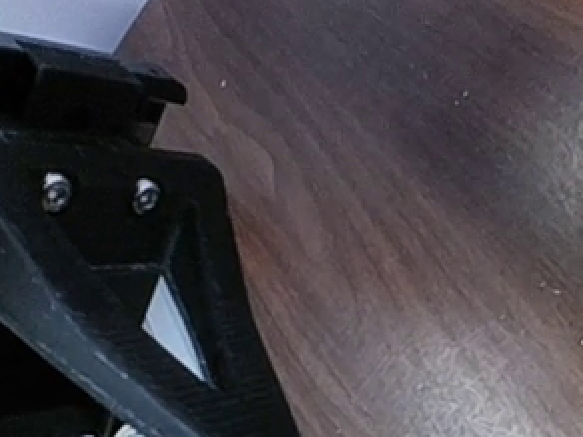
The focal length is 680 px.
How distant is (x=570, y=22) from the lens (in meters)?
0.277

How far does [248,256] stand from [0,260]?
0.915 ft

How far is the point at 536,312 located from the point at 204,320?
0.167 m

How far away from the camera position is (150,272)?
0.141 m

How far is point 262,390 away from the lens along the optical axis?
112 millimetres

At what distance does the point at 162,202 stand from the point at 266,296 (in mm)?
229

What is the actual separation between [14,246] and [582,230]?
210mm

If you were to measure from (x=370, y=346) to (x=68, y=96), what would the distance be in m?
0.204

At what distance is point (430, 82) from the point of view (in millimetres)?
325

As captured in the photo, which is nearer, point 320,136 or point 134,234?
point 134,234

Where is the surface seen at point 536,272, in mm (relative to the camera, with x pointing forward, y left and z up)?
(254, -96, -20)

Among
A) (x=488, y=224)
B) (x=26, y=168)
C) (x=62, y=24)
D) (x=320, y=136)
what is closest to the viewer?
(x=26, y=168)

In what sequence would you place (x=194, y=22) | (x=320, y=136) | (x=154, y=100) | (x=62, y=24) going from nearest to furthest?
(x=154, y=100)
(x=320, y=136)
(x=194, y=22)
(x=62, y=24)

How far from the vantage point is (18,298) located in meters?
0.106

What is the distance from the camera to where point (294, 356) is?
0.336m

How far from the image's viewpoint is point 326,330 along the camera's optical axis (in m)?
0.325

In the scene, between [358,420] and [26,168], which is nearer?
[26,168]

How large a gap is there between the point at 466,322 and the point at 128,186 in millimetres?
180

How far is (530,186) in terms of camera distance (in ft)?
0.880

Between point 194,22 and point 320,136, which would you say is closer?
point 320,136

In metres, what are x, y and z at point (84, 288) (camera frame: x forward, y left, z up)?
(0.106, 0.034, -0.010)

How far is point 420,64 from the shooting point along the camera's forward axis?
0.334 metres

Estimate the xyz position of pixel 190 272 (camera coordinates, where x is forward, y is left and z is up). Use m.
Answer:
(0.135, 0.020, -0.010)
